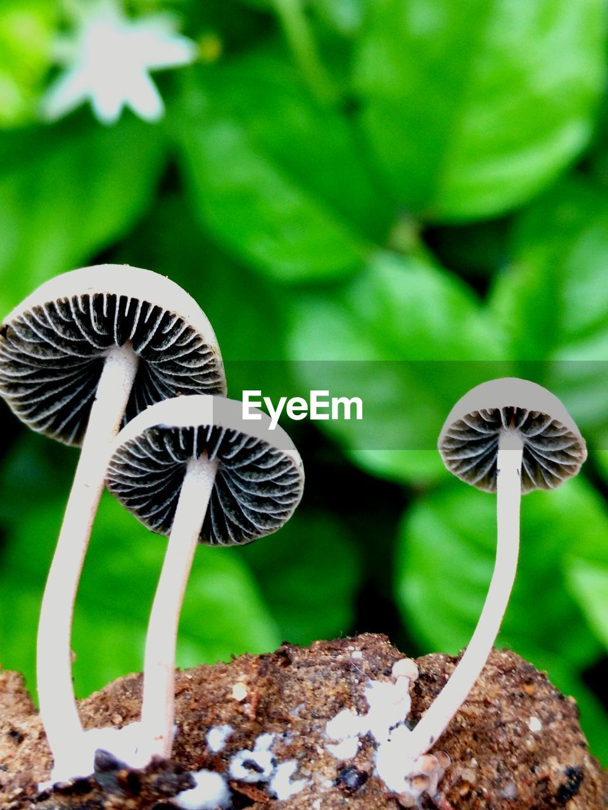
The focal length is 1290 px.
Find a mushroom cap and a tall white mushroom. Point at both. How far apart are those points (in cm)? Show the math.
Mushroom cap: pixel (238, 474), depth ≈ 16.6 cm
Tall white mushroom: pixel (511, 468), depth ≈ 16.2 cm
Difference in the image plane ≈ 3.5 cm
Depth difference = 16.6 - 16.2 = 0.4 cm
Straight-line distance = √(difference in the image plane² + depth difference²) = √(3.5² + 0.4²) = 3.5 cm
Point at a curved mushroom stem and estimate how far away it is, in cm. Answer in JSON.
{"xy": [72, 563], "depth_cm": 15.8}
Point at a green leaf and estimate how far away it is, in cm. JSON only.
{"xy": [396, 359], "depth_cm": 26.3}
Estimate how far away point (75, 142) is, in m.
0.293
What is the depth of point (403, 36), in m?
0.272
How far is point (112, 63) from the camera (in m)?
0.269
